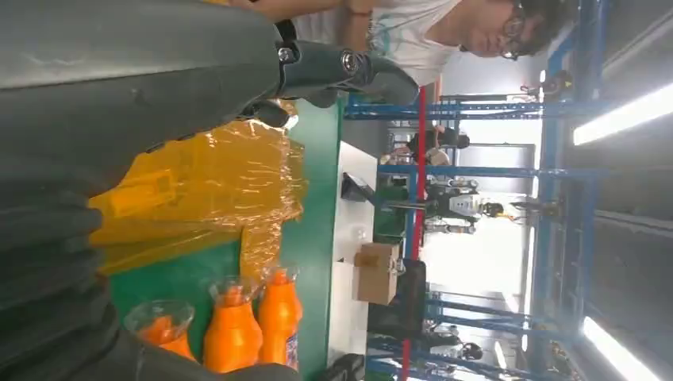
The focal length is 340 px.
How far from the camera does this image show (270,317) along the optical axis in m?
0.530

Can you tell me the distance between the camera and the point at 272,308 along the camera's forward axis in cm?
53.5

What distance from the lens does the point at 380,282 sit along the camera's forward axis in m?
1.215

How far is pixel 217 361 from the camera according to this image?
1.380 ft
